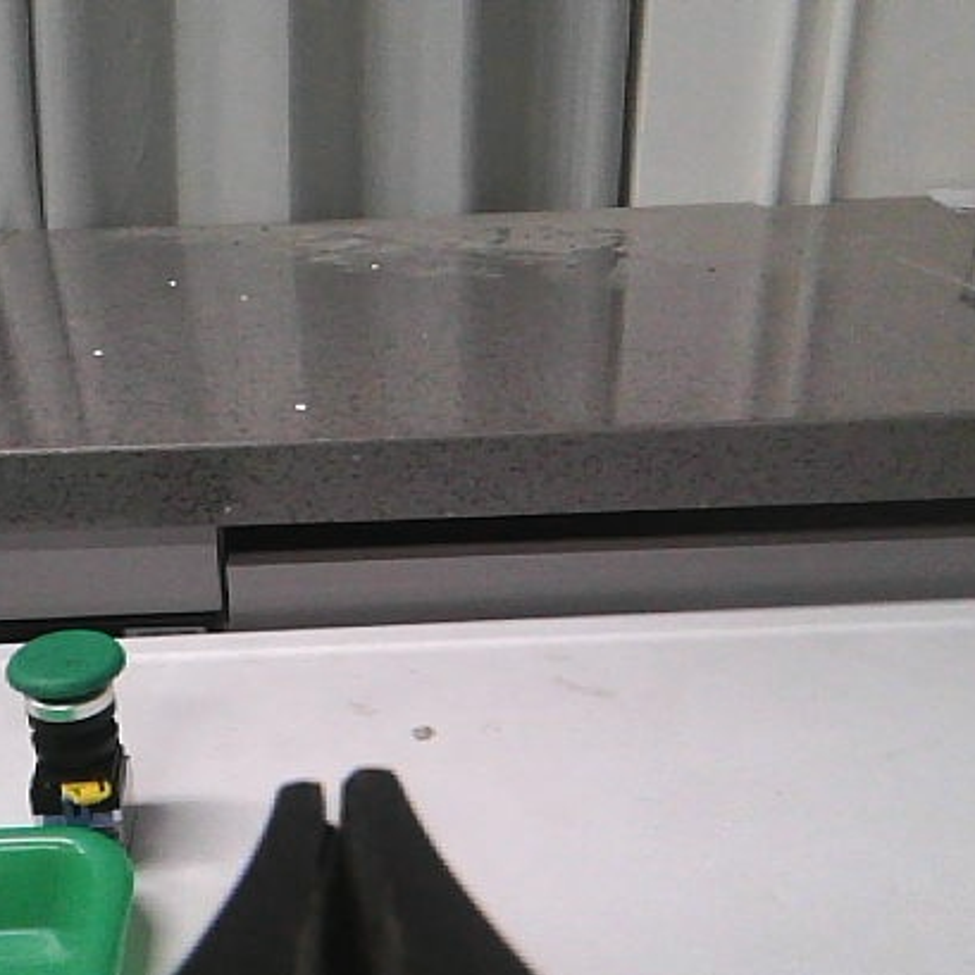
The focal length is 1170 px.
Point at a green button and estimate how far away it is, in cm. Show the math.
Position in the image: (60, 666)
Opposite edges: (5, 674), (126, 657)
Size in the image = sqrt((126 - 5)^2 + (674 - 657)^2) = 122 px
True size: about 3.9 cm
Depth = focal length * true size / size in the image = 1170 * 3.9 / 122 = 37.4 cm
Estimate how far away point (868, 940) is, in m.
0.366
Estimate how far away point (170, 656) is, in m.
0.540
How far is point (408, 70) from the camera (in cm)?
109.7
